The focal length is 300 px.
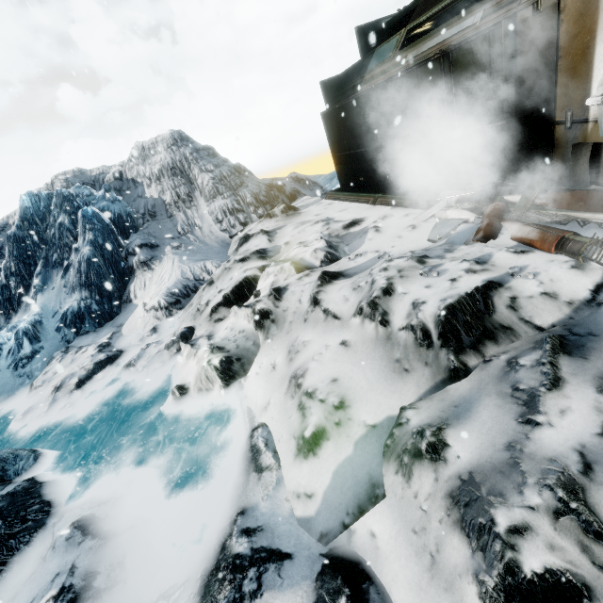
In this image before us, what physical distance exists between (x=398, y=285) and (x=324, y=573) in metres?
3.22

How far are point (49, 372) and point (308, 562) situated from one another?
927 cm

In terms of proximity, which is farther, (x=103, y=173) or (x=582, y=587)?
(x=103, y=173)

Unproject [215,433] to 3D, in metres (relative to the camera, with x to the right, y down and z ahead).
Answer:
(-1.43, 2.20, 5.02)

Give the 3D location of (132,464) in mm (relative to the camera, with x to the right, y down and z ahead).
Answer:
(-2787, 2694, 4969)

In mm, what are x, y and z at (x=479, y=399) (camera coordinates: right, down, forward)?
(1737, 963, 2949)

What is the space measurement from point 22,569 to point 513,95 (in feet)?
33.5

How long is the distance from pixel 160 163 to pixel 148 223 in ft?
9.74

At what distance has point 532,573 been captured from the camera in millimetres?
1732

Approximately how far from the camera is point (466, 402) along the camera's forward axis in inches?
118

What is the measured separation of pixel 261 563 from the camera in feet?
9.12

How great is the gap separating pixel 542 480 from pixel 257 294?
5.60 m

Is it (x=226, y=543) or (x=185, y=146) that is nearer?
(x=226, y=543)

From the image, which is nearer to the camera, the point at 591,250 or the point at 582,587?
the point at 582,587

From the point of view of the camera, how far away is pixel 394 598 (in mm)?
2443

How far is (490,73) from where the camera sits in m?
5.23

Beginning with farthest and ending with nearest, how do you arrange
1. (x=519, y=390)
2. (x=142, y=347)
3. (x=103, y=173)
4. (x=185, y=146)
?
1. (x=103, y=173)
2. (x=185, y=146)
3. (x=142, y=347)
4. (x=519, y=390)

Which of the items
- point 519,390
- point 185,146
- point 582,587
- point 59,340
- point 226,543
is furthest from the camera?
point 185,146

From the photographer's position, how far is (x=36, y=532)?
4145mm

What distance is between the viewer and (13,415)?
7820mm

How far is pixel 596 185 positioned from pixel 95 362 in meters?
11.0

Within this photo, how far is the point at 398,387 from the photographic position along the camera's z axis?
359cm

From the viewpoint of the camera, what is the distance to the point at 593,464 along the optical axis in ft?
6.57
